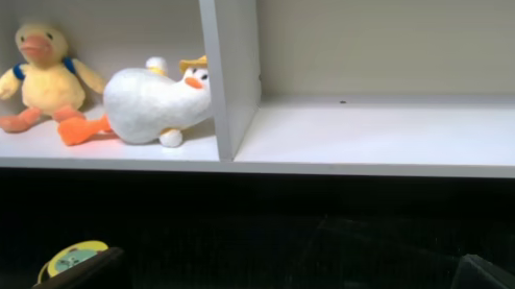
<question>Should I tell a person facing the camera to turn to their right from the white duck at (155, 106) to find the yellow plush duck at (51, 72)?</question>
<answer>Yes</answer>
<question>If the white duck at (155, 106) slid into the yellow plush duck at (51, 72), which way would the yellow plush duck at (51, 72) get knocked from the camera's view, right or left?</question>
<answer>Left</answer>
